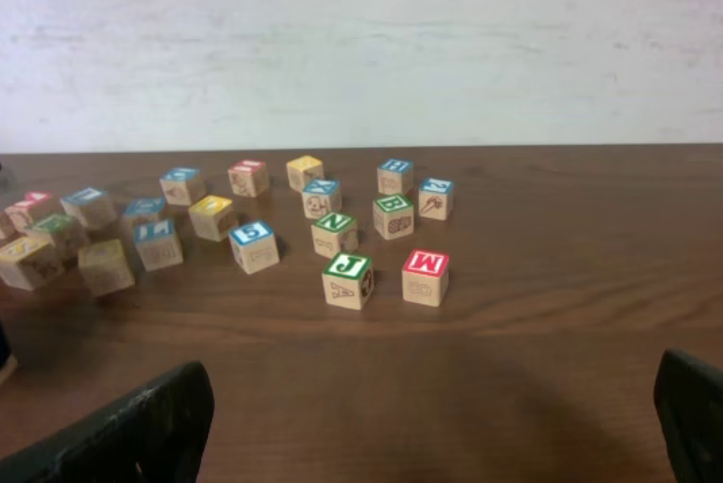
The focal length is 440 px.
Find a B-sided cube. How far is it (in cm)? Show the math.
Position in the image: (349, 273)
Endpoints: (322, 275), (373, 286)
Apparent span = √((373 − 322)² + (286 − 275)²) = 52 px
Actual span ≈ 4.1 cm
Distance from the camera = focal length × actual span ÷ apparent span = 440 × 4.1 ÷ 52 = 34.7 cm
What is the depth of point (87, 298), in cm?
35.1
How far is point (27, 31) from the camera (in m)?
0.509
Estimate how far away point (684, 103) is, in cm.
60.8
